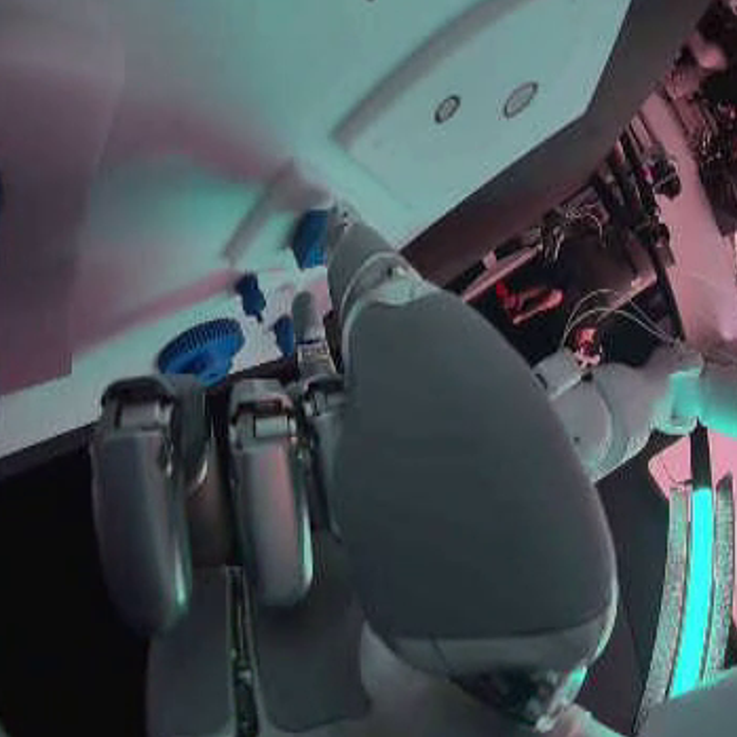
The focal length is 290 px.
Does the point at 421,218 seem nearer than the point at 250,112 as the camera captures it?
No

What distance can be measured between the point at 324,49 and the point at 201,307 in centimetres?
12.6

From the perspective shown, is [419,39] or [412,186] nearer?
[419,39]

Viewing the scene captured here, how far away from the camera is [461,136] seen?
119mm

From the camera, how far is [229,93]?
0.06m

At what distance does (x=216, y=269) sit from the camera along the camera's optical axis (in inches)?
4.94

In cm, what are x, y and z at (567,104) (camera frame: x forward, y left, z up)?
(13.2, -13.6, 14.6)

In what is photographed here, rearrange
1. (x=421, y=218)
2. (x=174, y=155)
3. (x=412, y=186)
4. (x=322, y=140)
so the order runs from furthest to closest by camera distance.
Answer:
(x=421, y=218)
(x=412, y=186)
(x=322, y=140)
(x=174, y=155)

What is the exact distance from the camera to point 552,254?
3.761 ft

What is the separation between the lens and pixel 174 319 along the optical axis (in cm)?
13.7

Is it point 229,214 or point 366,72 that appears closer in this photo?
point 366,72

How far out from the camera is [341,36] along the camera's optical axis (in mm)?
60

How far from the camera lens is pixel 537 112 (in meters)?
0.13

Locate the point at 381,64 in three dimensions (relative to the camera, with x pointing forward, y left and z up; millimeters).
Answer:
(74, -3, 81)

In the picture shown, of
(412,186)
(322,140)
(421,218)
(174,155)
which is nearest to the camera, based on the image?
(174,155)

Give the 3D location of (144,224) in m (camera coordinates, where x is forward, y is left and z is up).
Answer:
(0.076, 0.078, 0.039)

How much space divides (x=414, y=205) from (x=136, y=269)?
15.8cm

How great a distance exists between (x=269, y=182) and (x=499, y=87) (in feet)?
0.35

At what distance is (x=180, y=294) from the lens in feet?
0.40

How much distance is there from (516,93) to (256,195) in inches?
5.08

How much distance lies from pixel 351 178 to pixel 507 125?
0.10 meters

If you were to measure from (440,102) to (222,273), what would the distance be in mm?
120

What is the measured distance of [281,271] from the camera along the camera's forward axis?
0.17m
